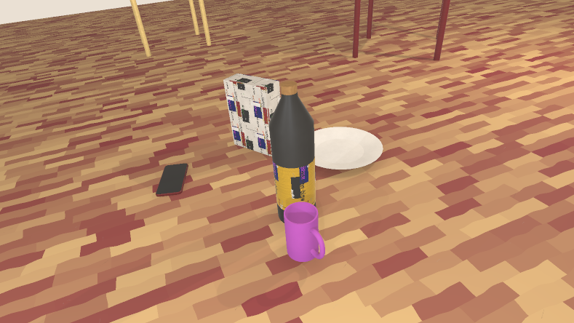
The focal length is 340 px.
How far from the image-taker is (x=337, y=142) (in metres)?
1.041

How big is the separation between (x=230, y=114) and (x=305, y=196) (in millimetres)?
428

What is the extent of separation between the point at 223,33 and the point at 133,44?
64.2cm

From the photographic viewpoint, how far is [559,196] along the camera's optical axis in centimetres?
78.0

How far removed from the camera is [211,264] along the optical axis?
0.675 metres

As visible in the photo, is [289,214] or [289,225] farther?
[289,214]

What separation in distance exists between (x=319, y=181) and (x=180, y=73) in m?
1.171

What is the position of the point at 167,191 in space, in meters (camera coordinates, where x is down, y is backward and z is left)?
(0.079, -0.877, 0.311)

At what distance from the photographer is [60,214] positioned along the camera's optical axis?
2.754 feet

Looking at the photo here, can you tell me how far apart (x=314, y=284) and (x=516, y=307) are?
12.99 inches

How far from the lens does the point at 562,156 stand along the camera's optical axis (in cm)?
91.1

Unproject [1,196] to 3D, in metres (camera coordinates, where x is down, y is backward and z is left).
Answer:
(0.096, -0.924, 0.797)

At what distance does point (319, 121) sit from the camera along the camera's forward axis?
117.7 centimetres

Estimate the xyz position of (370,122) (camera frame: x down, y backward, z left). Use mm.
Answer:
(-129, -1142, -278)

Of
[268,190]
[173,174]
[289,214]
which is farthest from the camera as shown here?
[173,174]

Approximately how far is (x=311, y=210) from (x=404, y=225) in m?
0.219

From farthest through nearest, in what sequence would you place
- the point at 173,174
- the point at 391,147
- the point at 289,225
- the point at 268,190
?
the point at 391,147, the point at 173,174, the point at 268,190, the point at 289,225

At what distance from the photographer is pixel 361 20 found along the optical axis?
8.093ft

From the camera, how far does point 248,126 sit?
1.000 meters

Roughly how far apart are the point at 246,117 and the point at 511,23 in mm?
1950

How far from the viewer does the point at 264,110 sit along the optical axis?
92.9cm

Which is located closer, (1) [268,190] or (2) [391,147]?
(1) [268,190]
